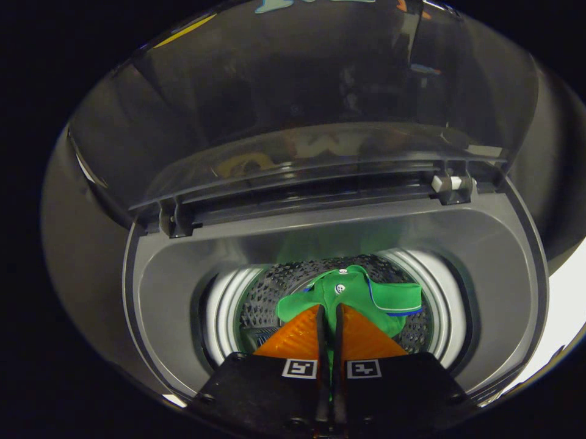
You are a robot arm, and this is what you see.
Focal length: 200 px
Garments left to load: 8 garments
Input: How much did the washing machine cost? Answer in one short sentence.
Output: I can't tell the washing machine's price from the photo.
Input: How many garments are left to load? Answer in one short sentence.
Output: There are 8 garments left to load.
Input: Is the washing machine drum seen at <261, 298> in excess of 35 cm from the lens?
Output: No.
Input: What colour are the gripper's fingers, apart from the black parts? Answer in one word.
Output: Orange
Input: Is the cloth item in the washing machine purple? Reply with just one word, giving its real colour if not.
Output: Green
